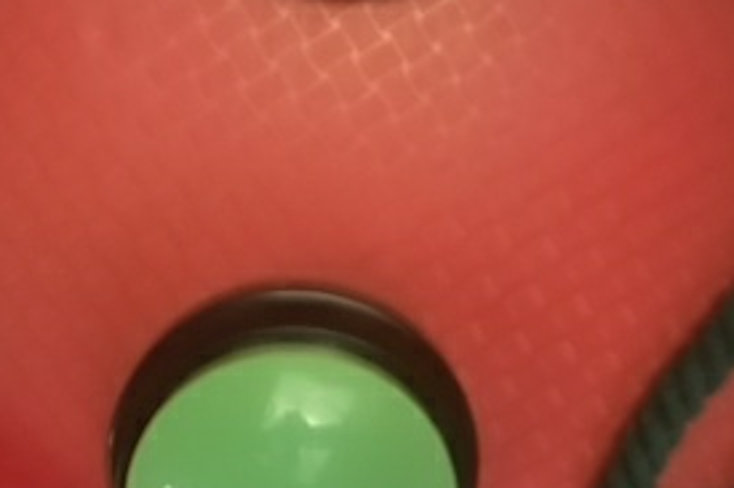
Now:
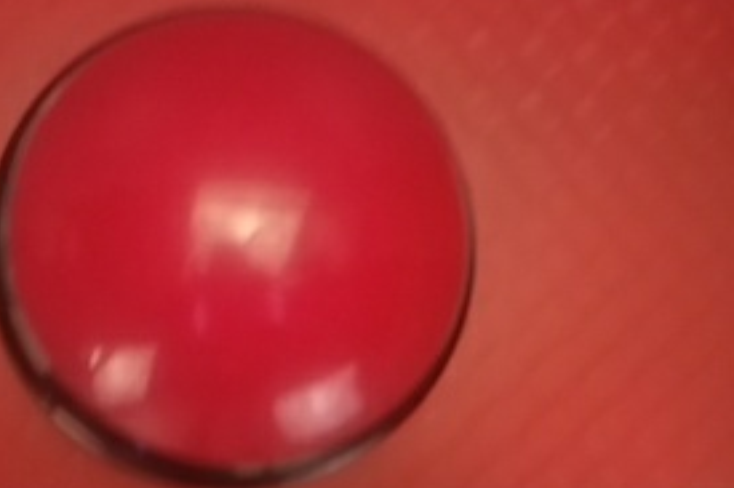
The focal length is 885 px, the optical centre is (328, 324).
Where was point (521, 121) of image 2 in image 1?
out of view
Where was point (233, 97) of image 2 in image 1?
out of view
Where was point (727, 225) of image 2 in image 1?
out of view
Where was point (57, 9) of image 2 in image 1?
out of view
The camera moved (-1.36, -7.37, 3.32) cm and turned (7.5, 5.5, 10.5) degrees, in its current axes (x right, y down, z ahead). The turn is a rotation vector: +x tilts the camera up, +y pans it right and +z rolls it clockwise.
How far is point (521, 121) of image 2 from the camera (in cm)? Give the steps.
Same point in image 1: out of view, so can't triangulate
Depth ≈ 17.4 cm
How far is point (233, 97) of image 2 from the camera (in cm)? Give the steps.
Same point in image 1: out of view, so can't triangulate
Depth ≈ 12.8 cm
